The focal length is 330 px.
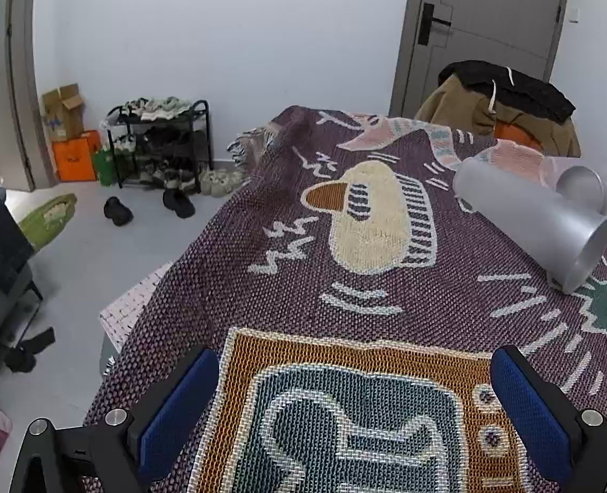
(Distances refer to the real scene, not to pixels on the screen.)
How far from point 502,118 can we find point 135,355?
1176mm

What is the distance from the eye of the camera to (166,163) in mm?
1756

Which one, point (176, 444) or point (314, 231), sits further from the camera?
point (314, 231)

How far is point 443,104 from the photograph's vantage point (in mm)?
915

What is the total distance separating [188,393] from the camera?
3.44 inches

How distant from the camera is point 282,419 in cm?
15.8

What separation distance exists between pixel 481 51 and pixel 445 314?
5.642ft

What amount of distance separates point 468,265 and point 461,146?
281 mm

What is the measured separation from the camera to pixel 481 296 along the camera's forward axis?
0.761 feet

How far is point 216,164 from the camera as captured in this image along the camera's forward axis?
1930 mm

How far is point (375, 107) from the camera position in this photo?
1605 mm

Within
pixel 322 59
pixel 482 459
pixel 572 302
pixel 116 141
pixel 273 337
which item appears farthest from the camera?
pixel 116 141

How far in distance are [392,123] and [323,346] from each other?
1.296 ft

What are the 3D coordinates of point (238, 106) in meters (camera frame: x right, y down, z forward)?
(-0.385, -0.781, 1.700)

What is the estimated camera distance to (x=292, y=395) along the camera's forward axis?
0.170 m

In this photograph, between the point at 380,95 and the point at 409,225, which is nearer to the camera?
the point at 409,225

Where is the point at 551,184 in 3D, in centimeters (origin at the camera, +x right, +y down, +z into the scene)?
(38.9, -10.3, 40.3)

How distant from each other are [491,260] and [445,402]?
16.3cm

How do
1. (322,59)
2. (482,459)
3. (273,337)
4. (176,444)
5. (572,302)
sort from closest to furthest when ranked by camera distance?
1. (176,444)
2. (482,459)
3. (273,337)
4. (572,302)
5. (322,59)

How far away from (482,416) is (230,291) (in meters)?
0.181

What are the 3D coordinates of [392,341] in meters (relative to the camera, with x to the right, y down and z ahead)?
(0.056, 0.061, 0.196)

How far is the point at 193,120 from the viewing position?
1.628 m

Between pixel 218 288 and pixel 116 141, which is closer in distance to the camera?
pixel 218 288
